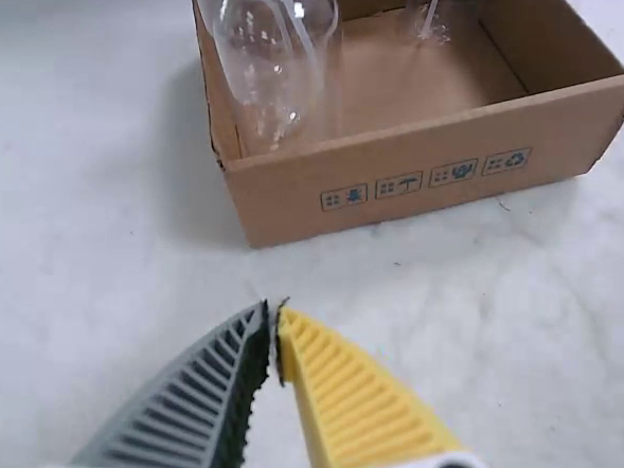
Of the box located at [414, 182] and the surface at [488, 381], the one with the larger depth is the box located at [414, 182].
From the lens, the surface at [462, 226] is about 0.209 m away.
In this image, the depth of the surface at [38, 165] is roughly 0.271 m.
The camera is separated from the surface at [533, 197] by 0.216 m.
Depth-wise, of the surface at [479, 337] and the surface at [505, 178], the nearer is the surface at [479, 337].
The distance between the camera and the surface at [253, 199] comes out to 0.185 m.
